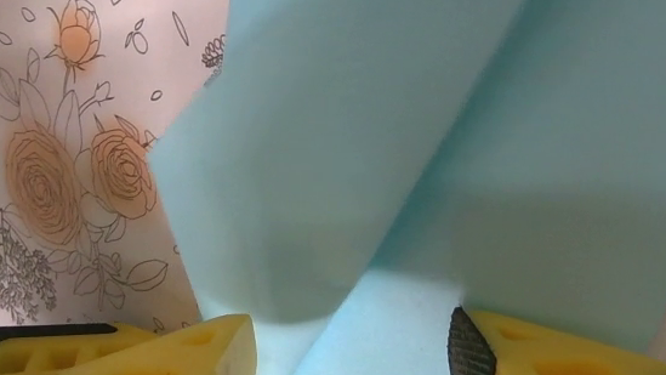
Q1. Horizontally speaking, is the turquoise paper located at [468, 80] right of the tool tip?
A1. Yep

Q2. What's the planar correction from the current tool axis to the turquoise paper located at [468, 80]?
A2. Shift 2.0 centimeters right and 4.8 centimeters up.

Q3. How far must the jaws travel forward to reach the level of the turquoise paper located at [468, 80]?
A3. 1.2 centimeters ahead.

